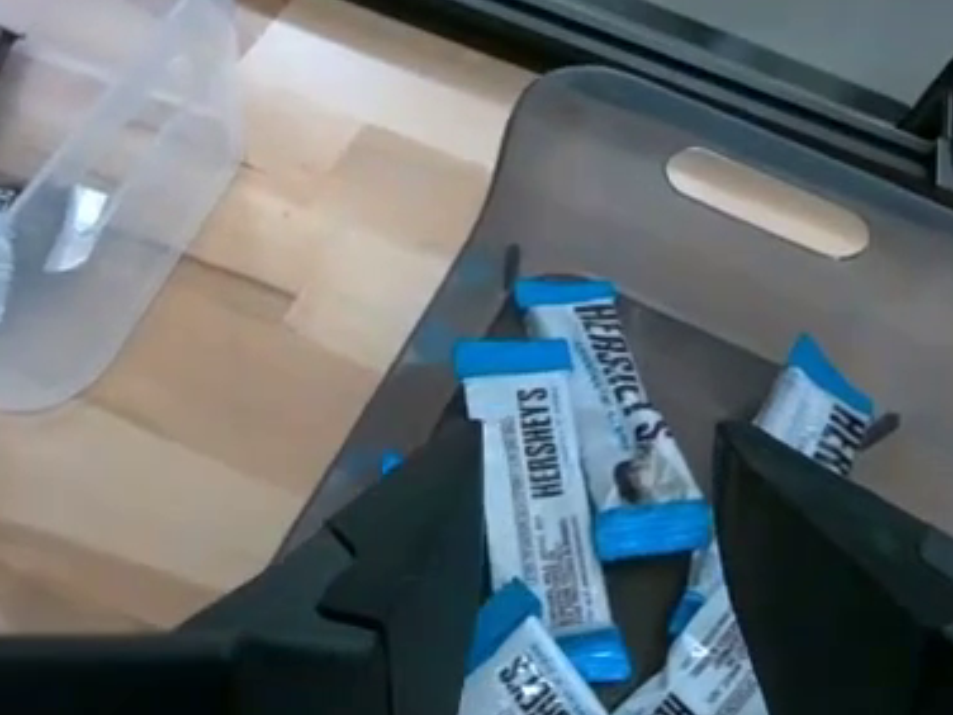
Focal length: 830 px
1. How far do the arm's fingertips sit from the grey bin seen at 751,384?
approximately 16 cm
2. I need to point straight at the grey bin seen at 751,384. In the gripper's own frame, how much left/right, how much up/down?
6 cm right / 5 cm down
